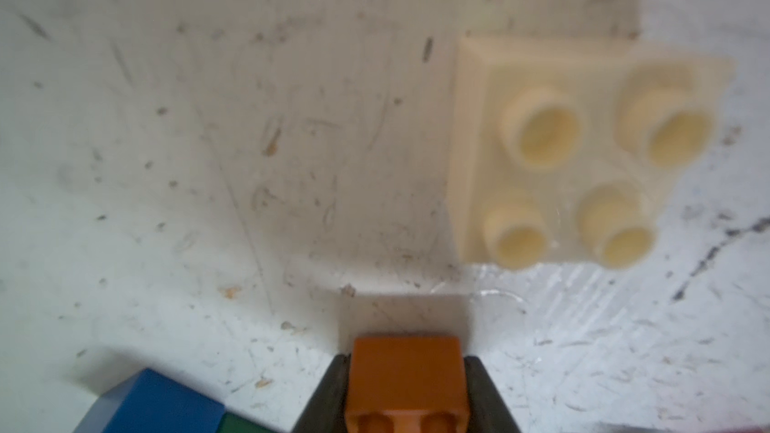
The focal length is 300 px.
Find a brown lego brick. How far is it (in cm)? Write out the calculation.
Pixel: (406, 407)
Edges: (346, 404), (468, 404)
Span in the image = 468 - 346 = 122 px
Actual span ~ 3.0 cm
Distance from the camera = focal length * actual span / span in the image = 300 * 3.0 / 122 = 7.4 cm
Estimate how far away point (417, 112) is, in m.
0.058
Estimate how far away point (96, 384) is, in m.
0.104
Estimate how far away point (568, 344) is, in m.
0.098
